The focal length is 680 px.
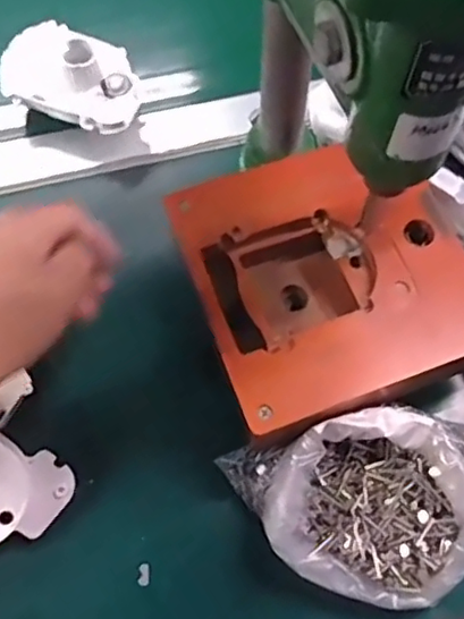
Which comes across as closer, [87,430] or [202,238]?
[202,238]

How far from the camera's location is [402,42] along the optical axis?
21.8cm

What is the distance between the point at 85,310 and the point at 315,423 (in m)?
0.140

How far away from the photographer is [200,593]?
37.7 cm

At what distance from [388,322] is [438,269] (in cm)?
4.2

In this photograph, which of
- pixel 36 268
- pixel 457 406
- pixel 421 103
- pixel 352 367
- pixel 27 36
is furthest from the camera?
pixel 27 36

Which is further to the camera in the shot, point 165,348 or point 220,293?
point 165,348

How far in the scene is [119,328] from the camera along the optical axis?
46.1cm

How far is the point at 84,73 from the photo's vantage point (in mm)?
468

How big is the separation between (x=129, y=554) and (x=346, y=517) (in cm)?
12.3

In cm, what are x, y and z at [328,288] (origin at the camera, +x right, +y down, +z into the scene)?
(5.8, -1.3, 40.5)

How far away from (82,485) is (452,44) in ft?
1.021

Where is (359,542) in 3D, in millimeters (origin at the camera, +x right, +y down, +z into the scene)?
(68, 125, 361)

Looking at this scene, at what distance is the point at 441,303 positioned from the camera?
1.205ft

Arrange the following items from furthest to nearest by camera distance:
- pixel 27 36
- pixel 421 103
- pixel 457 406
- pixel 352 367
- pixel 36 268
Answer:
1. pixel 27 36
2. pixel 457 406
3. pixel 352 367
4. pixel 36 268
5. pixel 421 103

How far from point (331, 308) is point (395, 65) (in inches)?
7.53

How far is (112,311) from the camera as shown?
1.518ft

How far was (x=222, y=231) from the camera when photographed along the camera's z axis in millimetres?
389

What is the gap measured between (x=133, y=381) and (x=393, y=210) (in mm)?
197

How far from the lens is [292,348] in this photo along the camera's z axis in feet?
1.183

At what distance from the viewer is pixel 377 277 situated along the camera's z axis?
379 millimetres

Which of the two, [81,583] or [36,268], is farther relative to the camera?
[81,583]

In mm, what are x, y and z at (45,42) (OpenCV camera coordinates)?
(-131, -189, 489)
